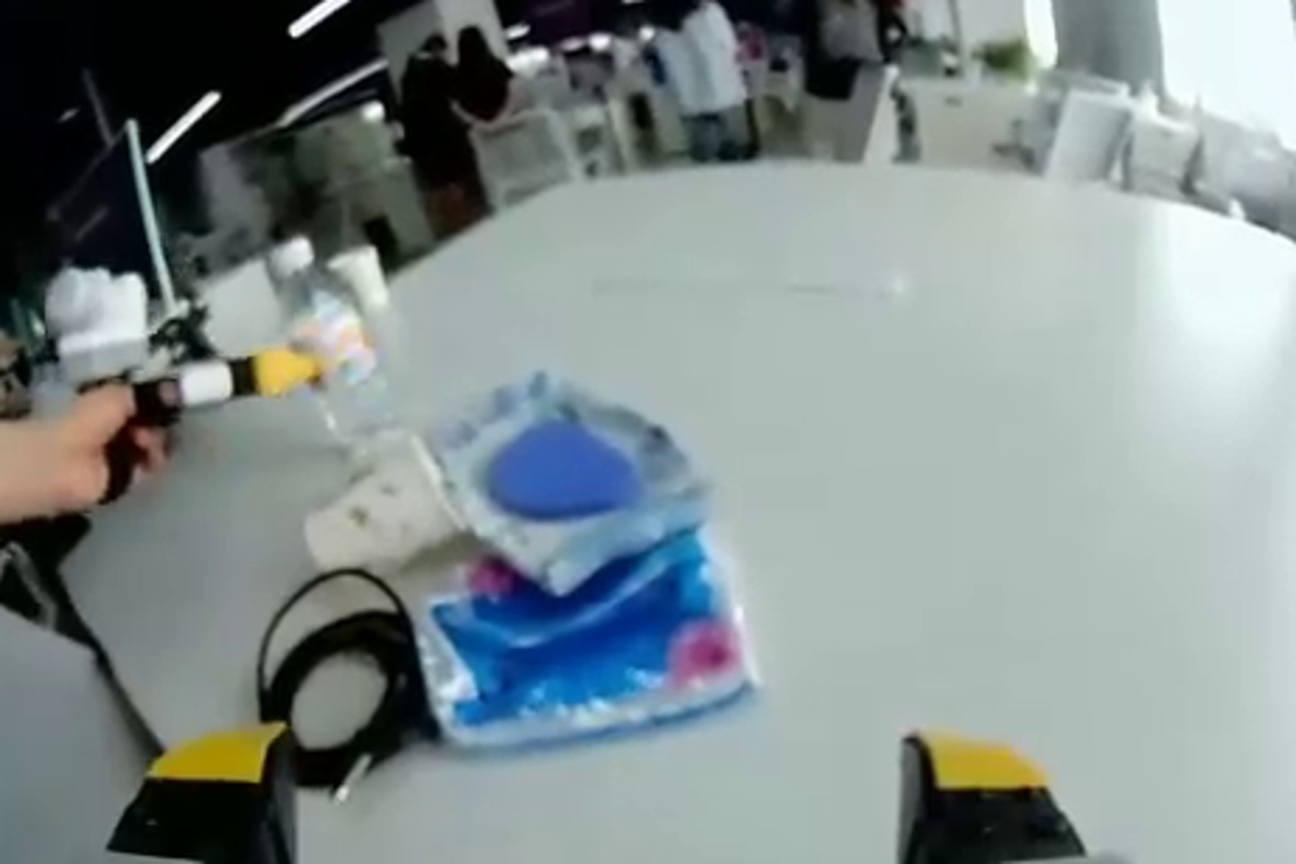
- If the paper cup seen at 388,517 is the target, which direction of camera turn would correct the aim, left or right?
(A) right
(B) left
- (B) left
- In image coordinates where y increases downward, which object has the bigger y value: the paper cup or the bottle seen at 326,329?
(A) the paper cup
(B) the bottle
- (A) the paper cup
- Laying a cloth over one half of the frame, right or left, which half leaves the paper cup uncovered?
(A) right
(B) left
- (A) right
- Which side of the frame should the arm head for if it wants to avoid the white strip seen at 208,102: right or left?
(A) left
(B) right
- (B) right
